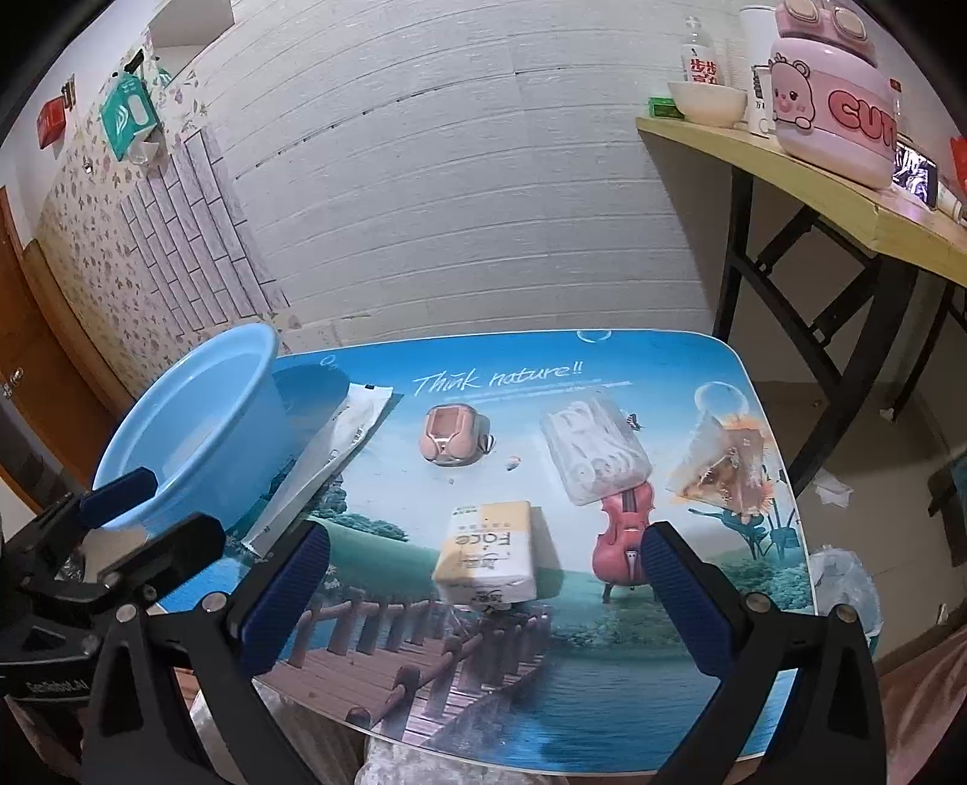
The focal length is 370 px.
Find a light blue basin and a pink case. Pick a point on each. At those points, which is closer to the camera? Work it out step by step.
Light blue basin: pixel (199, 423), depth ≈ 34.9 cm
Pink case: pixel (449, 435), depth ≈ 25.6 cm
Depths: 25.6 < 34.9
Closer: pink case
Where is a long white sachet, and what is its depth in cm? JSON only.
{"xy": [313, 471], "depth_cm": 27.3}
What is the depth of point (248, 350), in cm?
33.1
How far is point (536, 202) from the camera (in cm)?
63.9
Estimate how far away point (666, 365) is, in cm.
30.2
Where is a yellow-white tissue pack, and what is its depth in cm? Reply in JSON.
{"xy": [486, 553], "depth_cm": 17.3}
